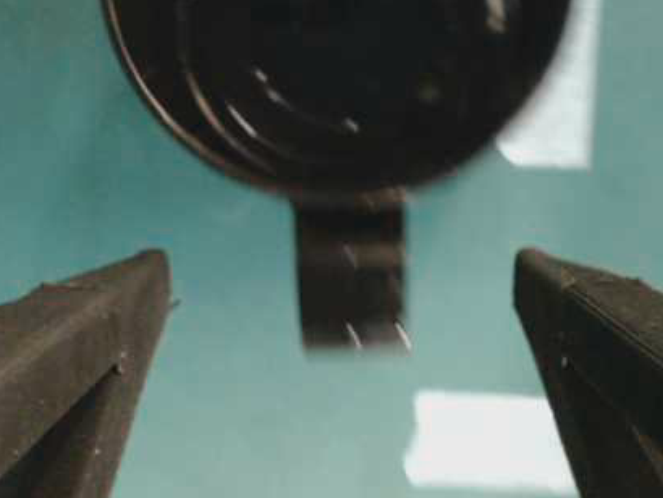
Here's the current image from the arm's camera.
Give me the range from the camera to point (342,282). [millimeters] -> 149 mm
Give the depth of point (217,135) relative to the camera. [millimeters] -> 184 mm
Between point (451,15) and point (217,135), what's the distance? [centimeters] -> 5.3 cm
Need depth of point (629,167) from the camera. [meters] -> 0.211 m
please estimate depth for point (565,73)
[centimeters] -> 21.1 cm
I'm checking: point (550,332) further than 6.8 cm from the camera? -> yes
